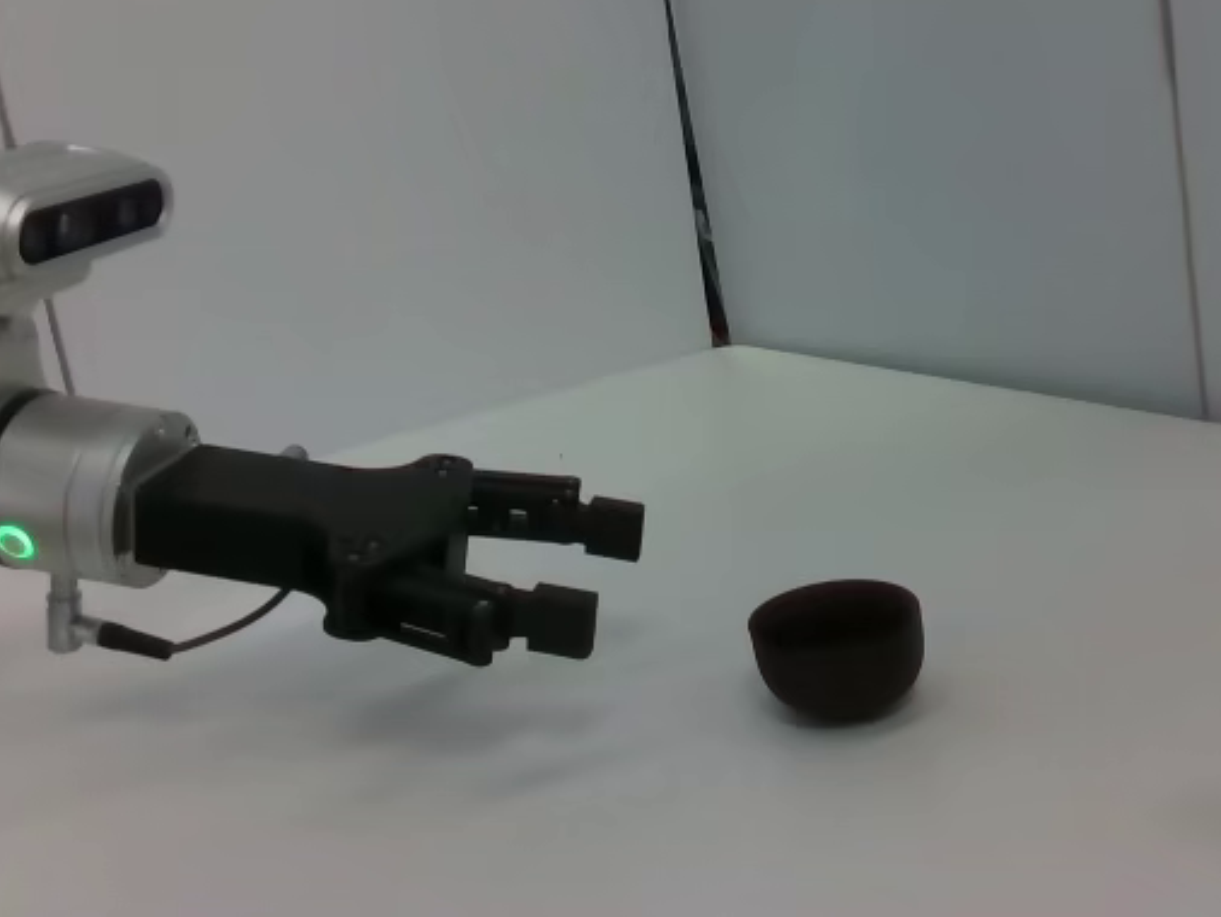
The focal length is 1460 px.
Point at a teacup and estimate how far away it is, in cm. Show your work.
Position in the image: (836, 650)
Endpoints: (758, 664), (923, 641)
Size in pixels = √((923 - 758)² + (664 - 641)²) = 167 px
True size ≈ 4.9 cm
Depth = focal length × true size / size in pixels = 1460 × 4.9 / 167 = 42.8 cm
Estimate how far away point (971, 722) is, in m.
0.421
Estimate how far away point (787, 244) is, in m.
0.907
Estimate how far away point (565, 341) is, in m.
0.939
